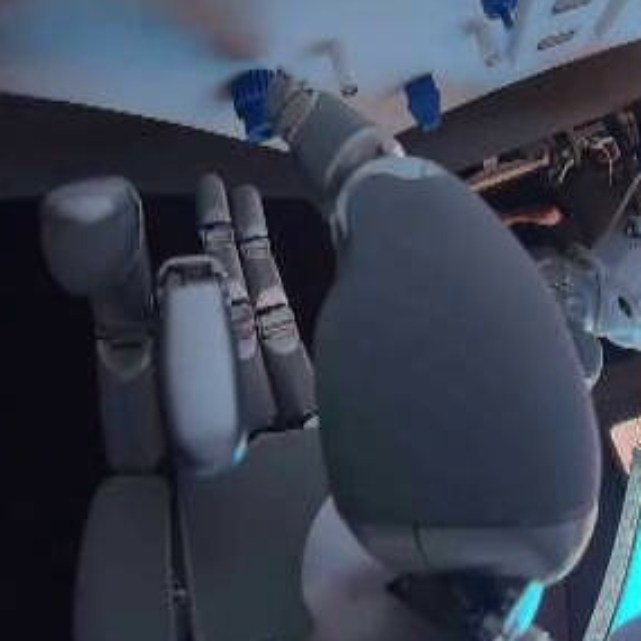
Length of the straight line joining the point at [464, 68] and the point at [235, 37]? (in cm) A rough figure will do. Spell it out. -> Fourteen centimetres
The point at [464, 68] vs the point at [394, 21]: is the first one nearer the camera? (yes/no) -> No
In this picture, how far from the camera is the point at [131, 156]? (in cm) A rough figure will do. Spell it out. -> Fourteen centimetres
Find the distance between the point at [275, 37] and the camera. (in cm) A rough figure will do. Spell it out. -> Nine centimetres
